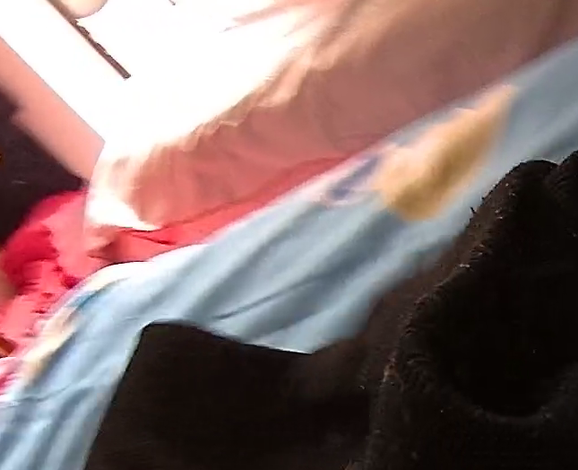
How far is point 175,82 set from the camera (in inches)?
54.85

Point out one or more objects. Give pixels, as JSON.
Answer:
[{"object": "pants", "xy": [531, 308]}]

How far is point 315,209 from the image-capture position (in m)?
0.455

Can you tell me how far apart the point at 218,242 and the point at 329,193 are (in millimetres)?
135

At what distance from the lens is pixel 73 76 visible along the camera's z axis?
82.21 inches

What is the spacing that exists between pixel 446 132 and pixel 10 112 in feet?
6.712

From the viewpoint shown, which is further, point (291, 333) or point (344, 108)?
point (344, 108)

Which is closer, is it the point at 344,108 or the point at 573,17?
the point at 573,17

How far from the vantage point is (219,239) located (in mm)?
563

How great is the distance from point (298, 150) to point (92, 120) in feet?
4.379

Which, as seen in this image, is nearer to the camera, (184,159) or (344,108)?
(344,108)

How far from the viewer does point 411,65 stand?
0.822 metres

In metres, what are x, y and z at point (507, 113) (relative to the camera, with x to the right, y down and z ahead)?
(0.116, -0.068, 0.350)

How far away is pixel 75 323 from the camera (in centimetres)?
71.8

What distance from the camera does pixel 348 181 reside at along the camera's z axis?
447mm

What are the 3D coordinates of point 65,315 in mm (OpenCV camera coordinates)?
(-267, 86, 765)

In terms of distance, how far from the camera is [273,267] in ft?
1.475

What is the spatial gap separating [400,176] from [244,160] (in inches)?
25.68
